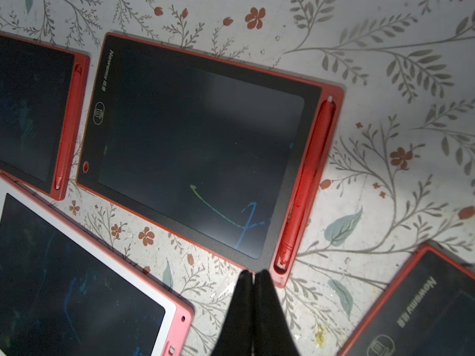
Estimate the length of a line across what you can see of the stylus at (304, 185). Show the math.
Real size ≈ 12.6 cm
Opposite edges: (279, 272), (331, 96)
Apparent size = √((331 - 279)² + (272 - 96)²) = 184 px
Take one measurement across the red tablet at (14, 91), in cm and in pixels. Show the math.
Real size ≈ 14.1 cm
Opposite edges: (0, 170), (24, 39)
Apparent size = √((24 - 0)² + (170 - 39)²) = 133 px
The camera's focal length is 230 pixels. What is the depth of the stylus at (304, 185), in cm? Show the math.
Depth = focal length · real size / apparent size = 230 · 12.6 / 184 = 15.8 cm
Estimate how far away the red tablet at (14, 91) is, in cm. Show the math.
Depth = focal length · real size / apparent size = 230 · 14.1 / 133 = 24.4 cm
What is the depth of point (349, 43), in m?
0.161
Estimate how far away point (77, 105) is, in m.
0.231
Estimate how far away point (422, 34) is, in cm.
14.8
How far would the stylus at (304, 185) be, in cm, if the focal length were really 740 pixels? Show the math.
Depth = focal length · real size / apparent size = 740 · 12.6 / 184 = 50.7 cm
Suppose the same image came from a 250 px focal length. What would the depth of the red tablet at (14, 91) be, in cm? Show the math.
Depth = focal length · real size / apparent size = 250 · 14.1 / 133 = 26.5 cm
